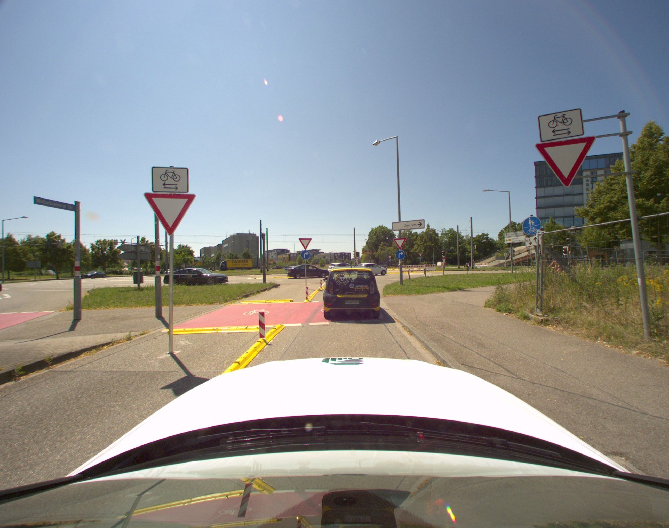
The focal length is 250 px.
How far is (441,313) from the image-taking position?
6995mm

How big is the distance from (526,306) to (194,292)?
13965mm

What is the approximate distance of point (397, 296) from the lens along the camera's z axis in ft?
38.5

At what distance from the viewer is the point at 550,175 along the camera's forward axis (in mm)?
4258

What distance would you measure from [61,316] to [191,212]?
8.04m

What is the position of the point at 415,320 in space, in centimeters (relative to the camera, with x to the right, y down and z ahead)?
(193, 145, 634)

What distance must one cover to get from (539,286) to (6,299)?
2649cm

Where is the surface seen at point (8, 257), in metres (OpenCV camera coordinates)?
(-63.47, -1.00, 47.98)

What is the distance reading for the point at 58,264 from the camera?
5172cm

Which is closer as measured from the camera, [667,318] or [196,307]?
[667,318]

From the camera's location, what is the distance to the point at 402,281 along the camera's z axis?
18.0 m

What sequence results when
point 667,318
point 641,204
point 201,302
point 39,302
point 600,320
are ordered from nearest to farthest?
1. point 667,318
2. point 600,320
3. point 201,302
4. point 39,302
5. point 641,204

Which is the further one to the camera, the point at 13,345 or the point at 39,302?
the point at 39,302

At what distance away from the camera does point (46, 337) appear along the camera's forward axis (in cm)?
564

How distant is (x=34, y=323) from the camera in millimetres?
7312

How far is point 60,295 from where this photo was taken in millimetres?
15640

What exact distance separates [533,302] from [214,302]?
1065cm

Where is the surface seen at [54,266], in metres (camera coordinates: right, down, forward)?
(-58.34, 0.72, 51.38)

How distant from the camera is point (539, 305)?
589 cm

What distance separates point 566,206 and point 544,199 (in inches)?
223

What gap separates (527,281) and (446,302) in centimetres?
279

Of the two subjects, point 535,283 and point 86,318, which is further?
point 86,318

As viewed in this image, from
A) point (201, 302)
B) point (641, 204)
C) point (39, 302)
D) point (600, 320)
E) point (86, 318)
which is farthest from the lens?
point (641, 204)
